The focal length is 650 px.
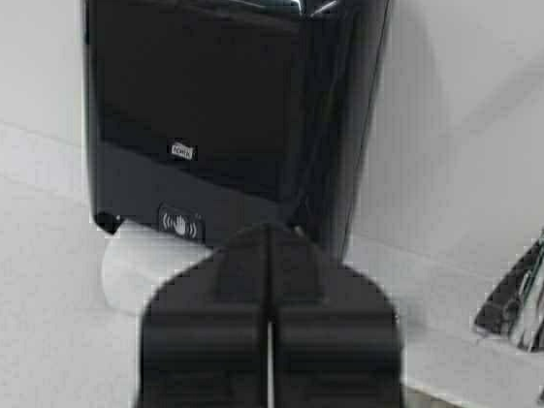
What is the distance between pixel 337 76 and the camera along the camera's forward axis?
57.2cm

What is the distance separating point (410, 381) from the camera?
72.6 cm

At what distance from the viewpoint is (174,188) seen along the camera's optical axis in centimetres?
66.7

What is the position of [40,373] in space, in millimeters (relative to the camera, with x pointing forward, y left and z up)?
(681, 246, -180)

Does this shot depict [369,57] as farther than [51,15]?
No

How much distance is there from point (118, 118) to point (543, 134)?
43.9 cm

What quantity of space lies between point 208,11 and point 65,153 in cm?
47.7

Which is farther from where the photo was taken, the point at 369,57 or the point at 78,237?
the point at 78,237

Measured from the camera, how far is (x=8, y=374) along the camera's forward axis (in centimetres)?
67.6

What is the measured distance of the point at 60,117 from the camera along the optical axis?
37.04 inches

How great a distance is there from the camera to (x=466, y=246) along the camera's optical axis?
2.473 ft

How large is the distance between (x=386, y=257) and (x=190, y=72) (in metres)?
0.348

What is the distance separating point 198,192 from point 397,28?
0.893 feet

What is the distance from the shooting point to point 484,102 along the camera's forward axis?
0.678m

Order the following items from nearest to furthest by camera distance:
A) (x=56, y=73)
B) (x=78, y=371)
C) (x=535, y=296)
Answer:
(x=535, y=296), (x=78, y=371), (x=56, y=73)

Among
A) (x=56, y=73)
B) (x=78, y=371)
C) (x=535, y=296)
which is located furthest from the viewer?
(x=56, y=73)

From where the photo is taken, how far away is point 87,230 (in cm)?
93.1

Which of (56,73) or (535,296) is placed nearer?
(535,296)

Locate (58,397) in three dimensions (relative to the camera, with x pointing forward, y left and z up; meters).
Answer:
(0.654, 0.217, -0.198)

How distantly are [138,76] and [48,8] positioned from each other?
31.7cm

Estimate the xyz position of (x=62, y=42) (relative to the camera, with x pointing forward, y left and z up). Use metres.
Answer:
(0.879, 0.284, 0.220)

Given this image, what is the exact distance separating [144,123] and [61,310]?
273mm

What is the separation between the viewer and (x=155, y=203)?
2.250ft
